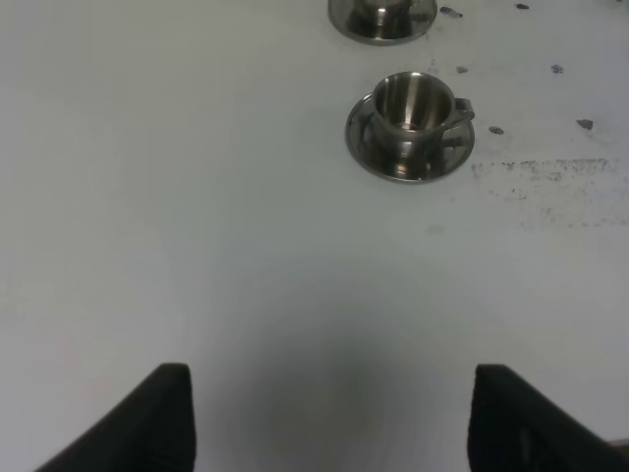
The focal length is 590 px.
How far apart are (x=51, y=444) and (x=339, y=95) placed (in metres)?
0.32

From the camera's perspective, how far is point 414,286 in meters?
0.39

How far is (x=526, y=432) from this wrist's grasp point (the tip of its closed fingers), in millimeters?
41

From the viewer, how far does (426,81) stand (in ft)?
1.40

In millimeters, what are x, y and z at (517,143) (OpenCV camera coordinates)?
(150, -73, 455)

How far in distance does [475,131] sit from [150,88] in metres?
0.26

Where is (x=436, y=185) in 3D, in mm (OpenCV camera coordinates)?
(85, -40, 435)

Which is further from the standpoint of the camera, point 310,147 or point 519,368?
point 310,147

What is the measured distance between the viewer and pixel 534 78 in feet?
1.61

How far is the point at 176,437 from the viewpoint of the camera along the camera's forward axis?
10.7 cm

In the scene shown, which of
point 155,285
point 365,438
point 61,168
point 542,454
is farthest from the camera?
point 61,168

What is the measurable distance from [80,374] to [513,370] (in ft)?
0.85

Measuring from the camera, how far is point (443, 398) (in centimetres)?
35.2

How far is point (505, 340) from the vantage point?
0.37 metres

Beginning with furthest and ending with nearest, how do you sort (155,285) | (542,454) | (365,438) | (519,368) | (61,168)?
(61,168) → (155,285) → (519,368) → (365,438) → (542,454)

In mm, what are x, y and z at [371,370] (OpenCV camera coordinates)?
(31, 79, 360)

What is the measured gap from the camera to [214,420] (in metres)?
0.34

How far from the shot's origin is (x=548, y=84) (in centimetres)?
48.8

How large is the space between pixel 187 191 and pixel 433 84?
0.19 m

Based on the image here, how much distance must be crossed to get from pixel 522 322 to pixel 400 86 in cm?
18.4

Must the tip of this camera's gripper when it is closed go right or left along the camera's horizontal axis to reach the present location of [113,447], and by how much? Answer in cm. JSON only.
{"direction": "left", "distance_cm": 3.3}

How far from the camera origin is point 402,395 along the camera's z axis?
352 mm

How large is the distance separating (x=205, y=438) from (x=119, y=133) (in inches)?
9.58

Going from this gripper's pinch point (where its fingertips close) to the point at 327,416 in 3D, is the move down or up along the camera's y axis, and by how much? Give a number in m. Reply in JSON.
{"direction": "down", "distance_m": 0.072}

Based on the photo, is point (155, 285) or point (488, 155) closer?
point (155, 285)

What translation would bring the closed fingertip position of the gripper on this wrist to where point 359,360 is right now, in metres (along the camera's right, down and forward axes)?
(0.021, 0.043, 0.240)

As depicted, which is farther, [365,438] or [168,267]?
[168,267]
